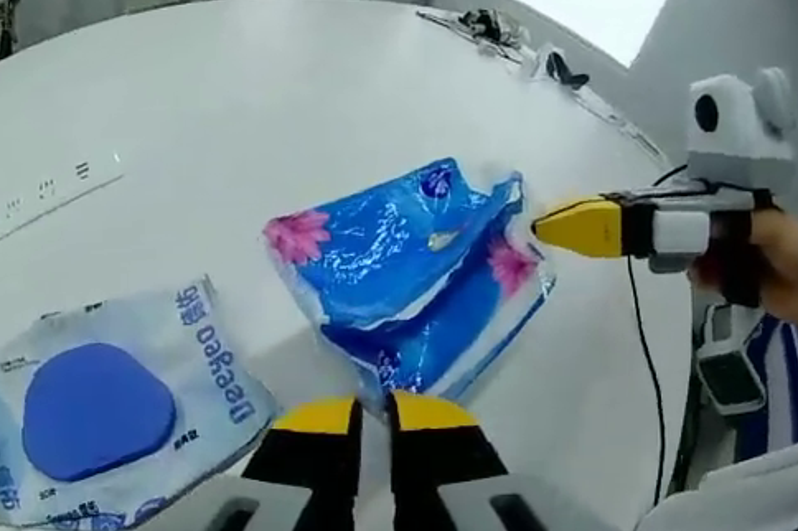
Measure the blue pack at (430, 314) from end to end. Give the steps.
Physical size: about 10.9 cm
Endpoints: (384, 182), (460, 397)
Apparent size = sqrt((460 - 384)^2 + (397 - 182)^2) = 228 px
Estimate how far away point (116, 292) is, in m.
0.183
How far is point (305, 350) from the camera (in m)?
0.204
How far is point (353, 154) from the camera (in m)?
0.346
